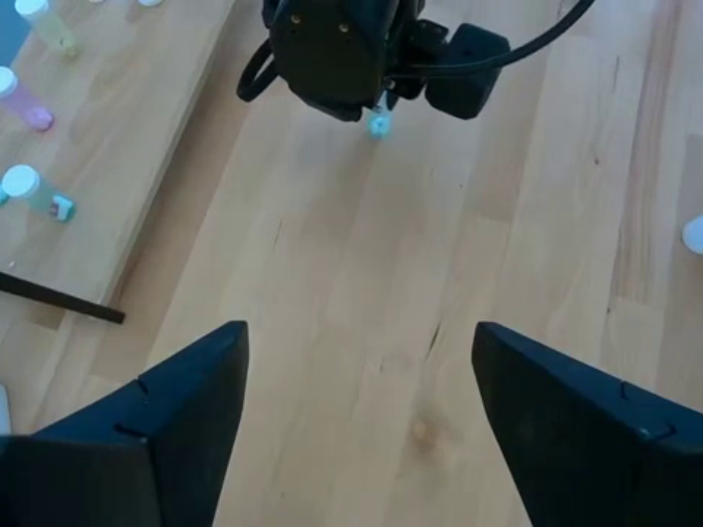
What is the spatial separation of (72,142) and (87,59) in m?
0.09

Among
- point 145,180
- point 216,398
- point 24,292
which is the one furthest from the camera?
point 145,180

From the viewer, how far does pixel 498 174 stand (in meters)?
0.47

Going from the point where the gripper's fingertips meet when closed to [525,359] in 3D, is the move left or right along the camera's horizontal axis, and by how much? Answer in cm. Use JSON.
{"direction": "right", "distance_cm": 2.9}

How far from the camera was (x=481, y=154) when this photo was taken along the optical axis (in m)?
0.47

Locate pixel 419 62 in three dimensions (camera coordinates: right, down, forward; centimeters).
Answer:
(4.7, -14.0, 33.3)

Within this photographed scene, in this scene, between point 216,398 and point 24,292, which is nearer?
point 216,398

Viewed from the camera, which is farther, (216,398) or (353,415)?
(353,415)

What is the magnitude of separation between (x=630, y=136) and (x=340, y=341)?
345 millimetres

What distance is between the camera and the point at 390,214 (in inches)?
17.90

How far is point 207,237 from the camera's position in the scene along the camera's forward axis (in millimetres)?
448

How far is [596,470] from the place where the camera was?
6.8cm

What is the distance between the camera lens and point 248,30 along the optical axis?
1.695ft

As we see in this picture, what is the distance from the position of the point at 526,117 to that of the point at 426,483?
1.170 feet

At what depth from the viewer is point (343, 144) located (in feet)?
1.56

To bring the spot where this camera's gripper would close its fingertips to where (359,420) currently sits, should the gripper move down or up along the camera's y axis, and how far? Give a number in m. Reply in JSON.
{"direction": "down", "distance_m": 0.113}

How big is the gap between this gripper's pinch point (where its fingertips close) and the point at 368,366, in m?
0.31

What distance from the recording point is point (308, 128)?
48.2cm

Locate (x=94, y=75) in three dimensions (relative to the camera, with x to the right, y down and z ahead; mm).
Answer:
(-253, -186, 447)

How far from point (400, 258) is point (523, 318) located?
0.12 metres

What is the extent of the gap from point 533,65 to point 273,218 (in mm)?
313

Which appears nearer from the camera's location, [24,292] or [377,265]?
[24,292]

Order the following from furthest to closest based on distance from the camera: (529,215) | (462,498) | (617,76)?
1. (617,76)
2. (529,215)
3. (462,498)

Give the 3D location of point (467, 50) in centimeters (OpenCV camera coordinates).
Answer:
(7.8, -14.4, 32.7)

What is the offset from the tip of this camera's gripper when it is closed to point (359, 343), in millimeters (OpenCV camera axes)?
(5, 50, 310)

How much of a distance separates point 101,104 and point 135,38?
0.08m

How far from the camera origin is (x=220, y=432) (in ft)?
0.29
